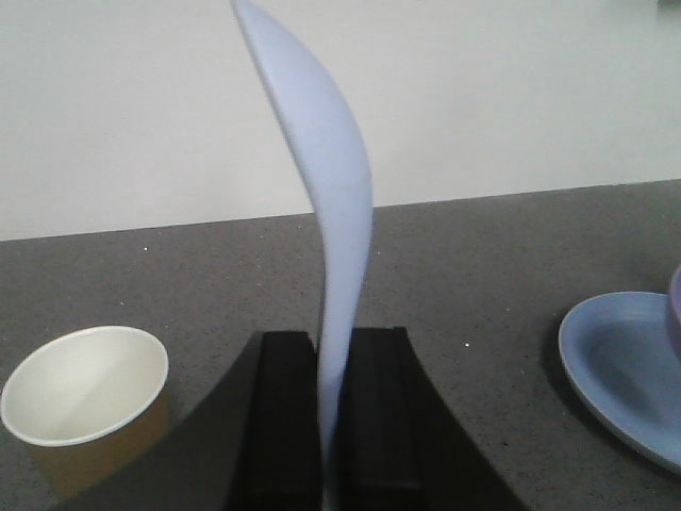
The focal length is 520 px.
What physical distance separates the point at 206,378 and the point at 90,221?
0.321 metres

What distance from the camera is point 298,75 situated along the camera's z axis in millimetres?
90

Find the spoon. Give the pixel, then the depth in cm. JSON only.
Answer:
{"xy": [338, 214], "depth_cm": 9.0}

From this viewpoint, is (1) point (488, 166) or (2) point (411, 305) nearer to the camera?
(2) point (411, 305)

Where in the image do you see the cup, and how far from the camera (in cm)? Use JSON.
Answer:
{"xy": [86, 386], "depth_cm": 35.4}

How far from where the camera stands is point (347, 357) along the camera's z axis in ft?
0.323

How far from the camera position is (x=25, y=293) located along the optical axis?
58.0cm

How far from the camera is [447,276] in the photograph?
0.614m

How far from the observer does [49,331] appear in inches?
20.73

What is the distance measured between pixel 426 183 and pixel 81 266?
18.47 inches

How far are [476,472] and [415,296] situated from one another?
1.691ft

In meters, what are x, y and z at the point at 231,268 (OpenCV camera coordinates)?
(-0.114, 0.042, 0.622)

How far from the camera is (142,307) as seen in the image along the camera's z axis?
55.9cm

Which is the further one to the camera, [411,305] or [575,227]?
[575,227]

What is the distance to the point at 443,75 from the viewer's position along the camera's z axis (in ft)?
2.239

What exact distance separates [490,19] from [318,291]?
1.321 ft

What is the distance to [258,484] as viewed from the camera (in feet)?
0.239

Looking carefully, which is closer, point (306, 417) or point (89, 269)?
point (306, 417)

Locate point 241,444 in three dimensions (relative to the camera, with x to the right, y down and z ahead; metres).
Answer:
(-0.012, 0.030, 0.074)
